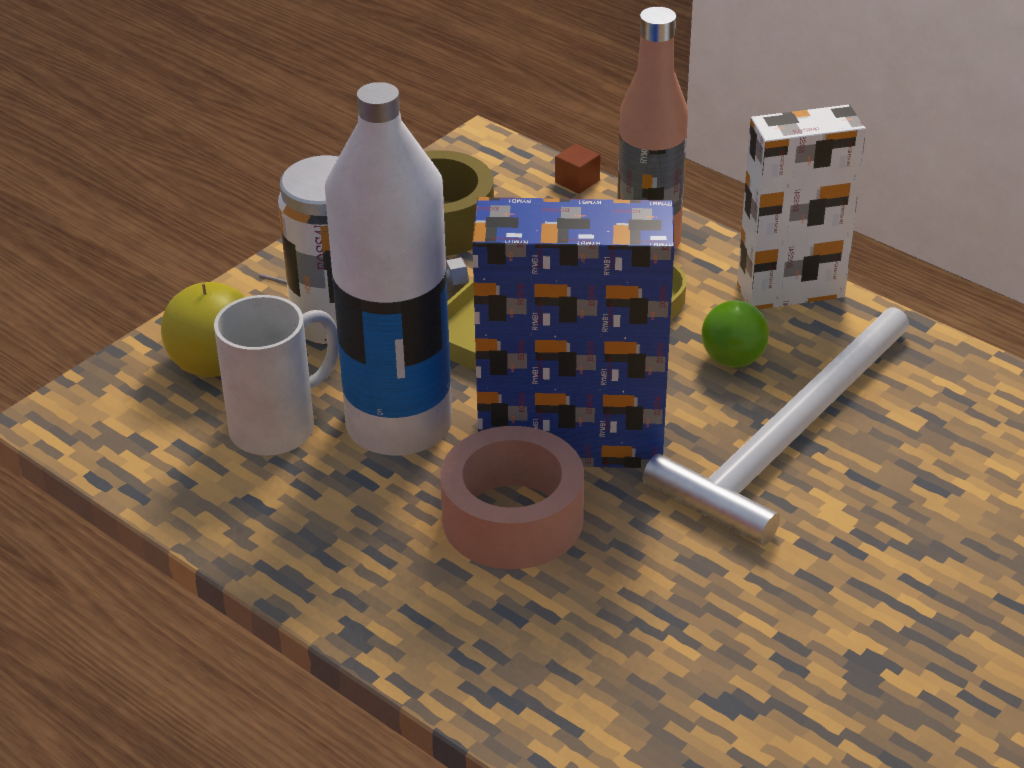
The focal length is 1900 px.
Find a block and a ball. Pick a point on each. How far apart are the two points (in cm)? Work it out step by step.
Block: at (577, 168), depth ≈ 179.9 cm
Ball: at (735, 333), depth ≈ 157.5 cm
Offset across the image ≈ 20.4 cm
Depth offset = 179.9 - 157.5 = 22.4 cm
Straight-line distance = sqrt(offset across the image^2 + depth offset^2) = sqrt(20.4^2 + 22.4^2) = 30.3 cm
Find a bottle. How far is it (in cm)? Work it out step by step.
Pixel: (654, 121)
Opposite edges: (620, 126), (686, 129)
Size in pixels = sqrt((686 - 620)^2 + (129 - 126)^2) = 66 px
Physical size ≈ 5.8 cm
Depth = focal length * physical size / size in pixels = 1900 * 5.8 / 66 = 167.0 cm
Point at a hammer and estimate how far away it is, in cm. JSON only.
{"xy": [771, 440], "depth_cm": 150.6}
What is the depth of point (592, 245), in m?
1.380
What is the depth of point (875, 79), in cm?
316.3
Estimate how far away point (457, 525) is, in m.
1.430
